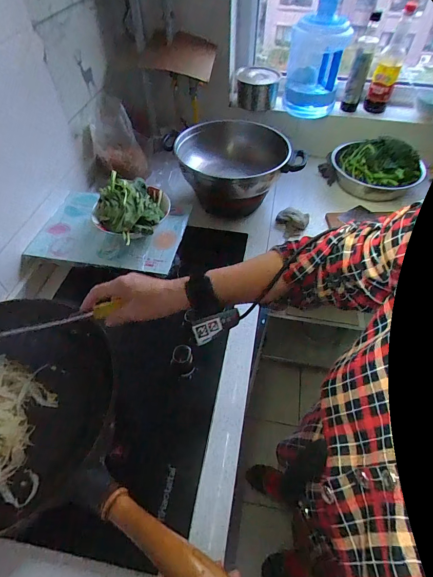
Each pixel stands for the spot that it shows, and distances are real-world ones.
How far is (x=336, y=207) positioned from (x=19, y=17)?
93.5 cm

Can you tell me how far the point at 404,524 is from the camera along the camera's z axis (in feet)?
0.788

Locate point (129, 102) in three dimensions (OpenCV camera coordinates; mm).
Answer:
(-319, -682, 1199)

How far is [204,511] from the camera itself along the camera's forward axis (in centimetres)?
53.6

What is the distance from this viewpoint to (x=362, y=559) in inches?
10.89

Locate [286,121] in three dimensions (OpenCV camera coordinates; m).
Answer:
(0.245, -0.584, 1.139)

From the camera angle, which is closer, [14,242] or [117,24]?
[14,242]

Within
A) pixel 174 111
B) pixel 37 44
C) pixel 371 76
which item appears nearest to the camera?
pixel 37 44

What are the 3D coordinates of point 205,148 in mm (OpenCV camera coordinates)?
(-32, -425, 995)

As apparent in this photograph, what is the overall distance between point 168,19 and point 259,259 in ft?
3.139

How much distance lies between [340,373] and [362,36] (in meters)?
1.060

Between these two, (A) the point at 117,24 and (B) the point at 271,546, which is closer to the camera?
(A) the point at 117,24

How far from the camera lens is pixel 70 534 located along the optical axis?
0.512 metres

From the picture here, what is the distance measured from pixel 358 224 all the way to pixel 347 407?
0.205m

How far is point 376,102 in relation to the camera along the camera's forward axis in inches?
42.30

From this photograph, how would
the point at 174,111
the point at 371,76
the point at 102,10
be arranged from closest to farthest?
1. the point at 102,10
2. the point at 371,76
3. the point at 174,111

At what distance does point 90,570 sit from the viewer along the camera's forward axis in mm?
486

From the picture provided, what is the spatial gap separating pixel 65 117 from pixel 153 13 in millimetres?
418

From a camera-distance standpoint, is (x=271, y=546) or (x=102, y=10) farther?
(x=271, y=546)

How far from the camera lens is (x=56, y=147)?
86.4 centimetres

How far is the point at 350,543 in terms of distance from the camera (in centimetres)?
29.3

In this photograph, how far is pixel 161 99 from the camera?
1167 mm

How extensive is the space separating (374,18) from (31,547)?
142.4 centimetres
